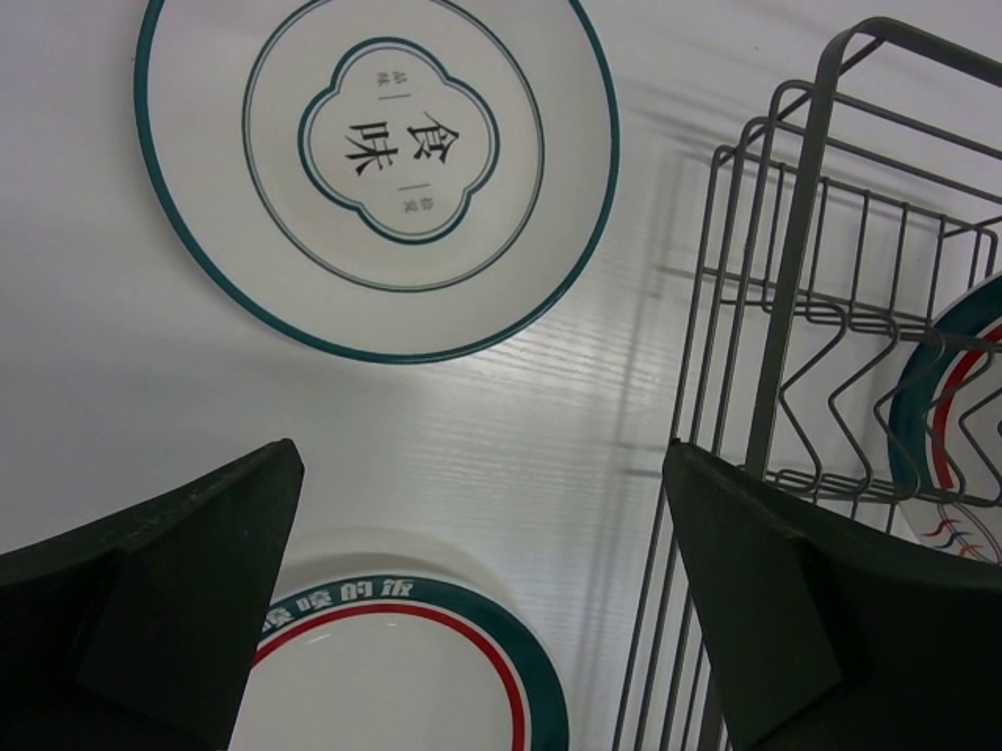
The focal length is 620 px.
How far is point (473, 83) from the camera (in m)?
0.279
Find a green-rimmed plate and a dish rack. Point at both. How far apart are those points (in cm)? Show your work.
Green-rimmed plate: at (387, 171), depth ≈ 27.1 cm
Dish rack: at (830, 269), depth ≈ 35.5 cm
Offset across the image ≈ 24.4 cm
Depth offset = 35.5 - 27.1 = 8.4 cm
Total distance = sqrt(offset across the image^2 + depth offset^2) = sqrt(24.4^2 + 8.4^2) = 25.8 cm
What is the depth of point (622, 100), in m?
0.305
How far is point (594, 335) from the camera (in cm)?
31.2
